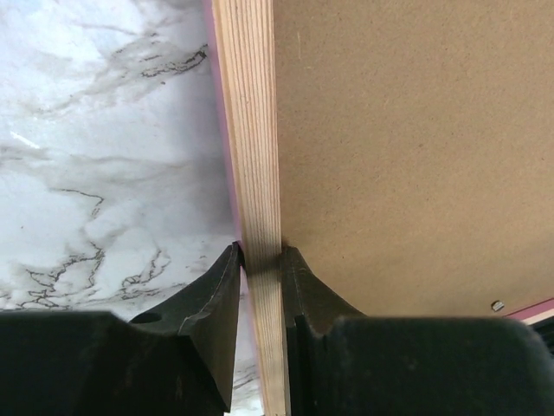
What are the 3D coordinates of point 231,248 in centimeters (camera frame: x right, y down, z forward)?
(-1.9, 1.5, 13.8)

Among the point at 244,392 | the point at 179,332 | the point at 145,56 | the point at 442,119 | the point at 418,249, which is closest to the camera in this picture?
the point at 179,332

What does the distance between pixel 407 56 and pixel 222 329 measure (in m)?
0.113

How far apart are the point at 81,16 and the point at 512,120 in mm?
175

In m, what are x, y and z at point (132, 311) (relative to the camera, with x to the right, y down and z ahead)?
(-0.074, 0.050, 0.171)

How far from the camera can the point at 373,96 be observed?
0.419 feet

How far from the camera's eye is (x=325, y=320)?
0.237ft

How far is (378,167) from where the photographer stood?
0.485ft

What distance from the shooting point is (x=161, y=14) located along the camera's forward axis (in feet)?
0.327

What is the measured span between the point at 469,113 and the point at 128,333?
157 millimetres

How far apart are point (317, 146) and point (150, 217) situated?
0.074m

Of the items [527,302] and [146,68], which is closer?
[146,68]

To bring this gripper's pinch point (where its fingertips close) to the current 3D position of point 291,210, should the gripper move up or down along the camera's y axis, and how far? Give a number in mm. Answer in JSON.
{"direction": "up", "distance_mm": 20}

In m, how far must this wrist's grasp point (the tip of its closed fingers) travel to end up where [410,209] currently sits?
0.078

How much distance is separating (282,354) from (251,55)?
16.0cm

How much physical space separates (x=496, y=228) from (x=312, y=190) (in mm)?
133

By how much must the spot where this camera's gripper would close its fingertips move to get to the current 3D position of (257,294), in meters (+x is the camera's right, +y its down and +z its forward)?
(-0.004, 0.019, 0.009)

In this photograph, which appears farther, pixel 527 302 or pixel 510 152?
pixel 527 302

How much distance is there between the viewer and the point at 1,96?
0.100 m

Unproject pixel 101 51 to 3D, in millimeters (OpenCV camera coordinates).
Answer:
(-53, -48, 101)

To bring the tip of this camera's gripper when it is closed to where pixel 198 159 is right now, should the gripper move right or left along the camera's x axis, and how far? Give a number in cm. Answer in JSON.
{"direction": "left", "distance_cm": 2.5}

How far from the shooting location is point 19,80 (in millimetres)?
99

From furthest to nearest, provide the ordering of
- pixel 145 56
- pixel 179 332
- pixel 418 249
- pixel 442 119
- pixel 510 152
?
1. pixel 418 249
2. pixel 510 152
3. pixel 442 119
4. pixel 145 56
5. pixel 179 332

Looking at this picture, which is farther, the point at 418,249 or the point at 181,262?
the point at 418,249

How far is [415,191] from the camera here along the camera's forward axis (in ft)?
0.536

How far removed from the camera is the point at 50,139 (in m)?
0.111

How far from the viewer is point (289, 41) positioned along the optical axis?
0.109 metres
